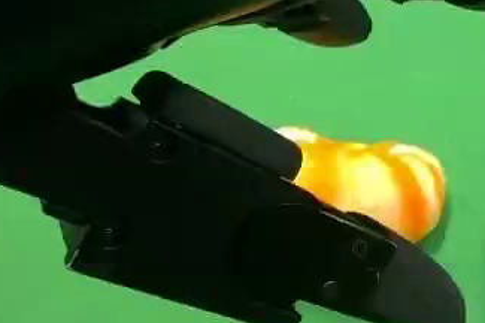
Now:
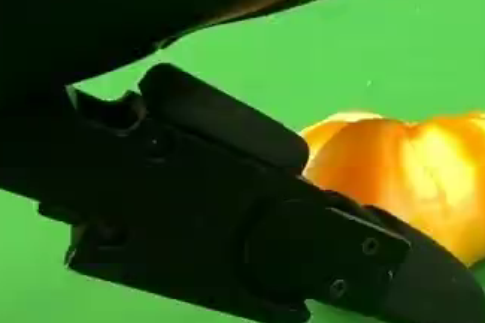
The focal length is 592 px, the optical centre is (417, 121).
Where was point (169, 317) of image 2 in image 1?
hidden
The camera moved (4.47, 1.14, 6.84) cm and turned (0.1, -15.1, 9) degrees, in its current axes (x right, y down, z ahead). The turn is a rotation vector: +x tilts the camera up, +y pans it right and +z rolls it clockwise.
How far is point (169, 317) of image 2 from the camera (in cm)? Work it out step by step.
Same point in image 1: hidden, so can't triangulate
Estimated depth ~ 21.8 cm
